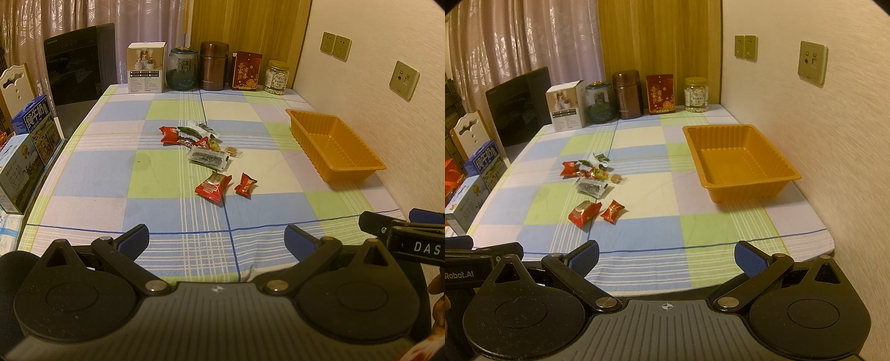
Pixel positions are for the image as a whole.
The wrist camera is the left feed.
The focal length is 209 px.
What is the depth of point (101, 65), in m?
0.76
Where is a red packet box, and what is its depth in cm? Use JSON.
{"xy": [246, 71], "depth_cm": 75.1}
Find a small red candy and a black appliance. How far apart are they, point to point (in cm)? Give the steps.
Small red candy: at (246, 185), depth ~ 39.1 cm
Black appliance: at (77, 64), depth ~ 71.1 cm
Difference in the image plane ~ 88.7 cm
Depth difference = 71.1 - 39.1 = 32.0 cm
Distance = sqrt(difference in the image plane**2 + depth difference**2) = sqrt(88.7**2 + 32.0**2) = 94.3 cm
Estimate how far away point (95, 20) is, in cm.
107.5
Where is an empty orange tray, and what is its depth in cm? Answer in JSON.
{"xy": [334, 144], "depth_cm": 57.7}
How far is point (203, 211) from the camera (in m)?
0.36
